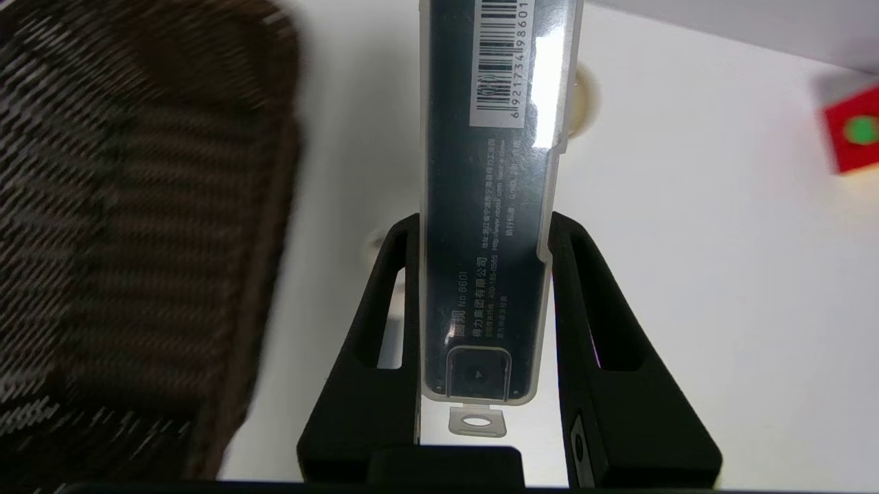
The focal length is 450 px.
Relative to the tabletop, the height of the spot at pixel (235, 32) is 7.2 cm.
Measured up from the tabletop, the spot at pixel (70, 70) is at 4.5 cm.
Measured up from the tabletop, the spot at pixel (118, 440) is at 2.5 cm.
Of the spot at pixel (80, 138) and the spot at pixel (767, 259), the spot at pixel (80, 138) is higher.
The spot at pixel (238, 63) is 4.4 cm above the tabletop.
